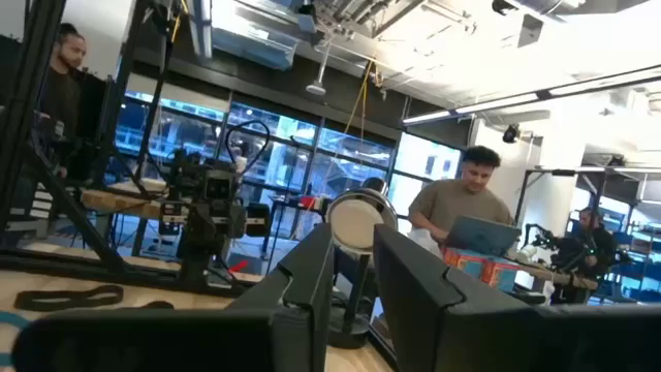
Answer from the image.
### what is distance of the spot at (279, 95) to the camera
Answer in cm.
472.4

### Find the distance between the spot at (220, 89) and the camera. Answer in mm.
4585

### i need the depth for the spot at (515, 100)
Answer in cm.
390.6

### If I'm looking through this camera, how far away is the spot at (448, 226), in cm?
187.4

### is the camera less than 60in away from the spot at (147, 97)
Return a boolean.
false

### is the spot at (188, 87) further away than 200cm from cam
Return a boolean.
true

